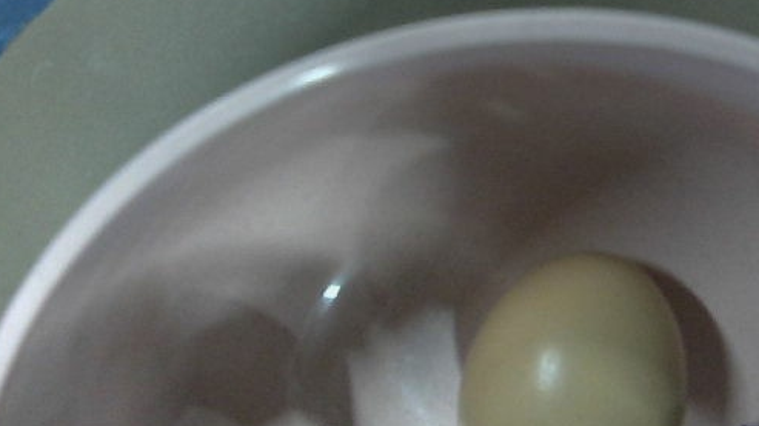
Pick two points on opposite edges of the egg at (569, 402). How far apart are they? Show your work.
Real span ≈ 4.2 cm
Edge pixels: (459, 402), (685, 402)
Apparent span = 685 - 459 = 226 px
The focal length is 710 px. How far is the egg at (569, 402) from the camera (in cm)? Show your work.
Depth = focal length * real span / apparent span = 710 * 4.2 / 226 = 13.2 cm
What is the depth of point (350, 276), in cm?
15.1
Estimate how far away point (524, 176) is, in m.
0.147
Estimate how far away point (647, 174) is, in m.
0.147
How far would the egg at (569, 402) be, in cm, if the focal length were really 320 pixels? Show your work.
Depth = focal length * real span / apparent span = 320 * 4.2 / 226 = 5.9 cm
